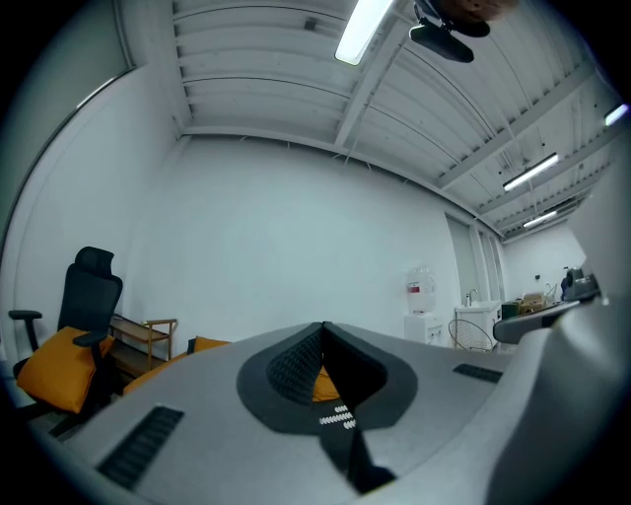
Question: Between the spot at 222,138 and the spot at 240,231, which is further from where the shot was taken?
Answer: The spot at 222,138.

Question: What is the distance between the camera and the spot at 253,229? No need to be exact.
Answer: About 1.2 m.

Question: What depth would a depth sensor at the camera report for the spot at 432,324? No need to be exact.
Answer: About 1.1 m.

